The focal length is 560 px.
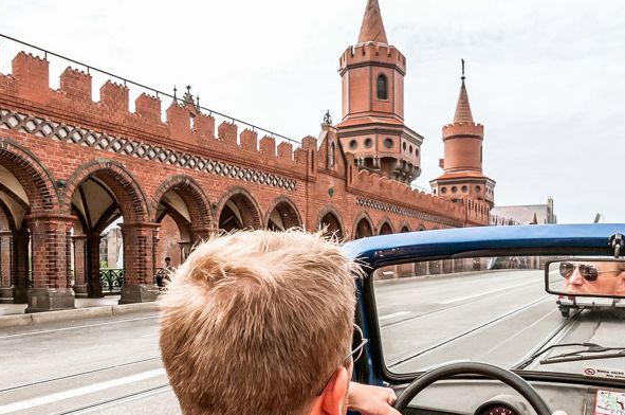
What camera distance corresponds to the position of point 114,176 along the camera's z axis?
18.4m

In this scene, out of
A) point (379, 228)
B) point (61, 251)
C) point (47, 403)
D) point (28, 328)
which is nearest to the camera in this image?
point (47, 403)

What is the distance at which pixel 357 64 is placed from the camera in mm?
46450

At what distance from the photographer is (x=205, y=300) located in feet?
3.50

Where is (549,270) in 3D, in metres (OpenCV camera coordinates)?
(0.86, 0.23, 1.97)

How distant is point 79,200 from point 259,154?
7.20 metres

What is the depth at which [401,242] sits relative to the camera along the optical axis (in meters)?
2.23

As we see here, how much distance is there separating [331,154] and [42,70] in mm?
15262

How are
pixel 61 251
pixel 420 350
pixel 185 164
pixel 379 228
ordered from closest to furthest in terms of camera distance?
1. pixel 420 350
2. pixel 61 251
3. pixel 185 164
4. pixel 379 228

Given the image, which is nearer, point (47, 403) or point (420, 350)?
point (420, 350)

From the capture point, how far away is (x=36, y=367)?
864 centimetres

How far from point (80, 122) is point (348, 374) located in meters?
17.3

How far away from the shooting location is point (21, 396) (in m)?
6.87

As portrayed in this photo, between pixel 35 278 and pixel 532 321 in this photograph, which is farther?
pixel 35 278

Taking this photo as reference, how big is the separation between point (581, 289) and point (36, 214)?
1638 centimetres

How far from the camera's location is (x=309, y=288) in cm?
107

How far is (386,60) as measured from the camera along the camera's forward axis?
4595cm

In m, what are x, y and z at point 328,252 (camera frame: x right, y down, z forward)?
(0.03, 0.09, 1.15)

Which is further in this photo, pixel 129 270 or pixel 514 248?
pixel 129 270

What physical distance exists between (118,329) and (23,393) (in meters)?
6.12

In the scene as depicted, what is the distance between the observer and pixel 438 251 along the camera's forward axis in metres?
2.14

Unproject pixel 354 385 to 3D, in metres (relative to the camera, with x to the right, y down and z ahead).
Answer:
(0.16, 0.66, 2.11)

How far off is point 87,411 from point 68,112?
12.3 m
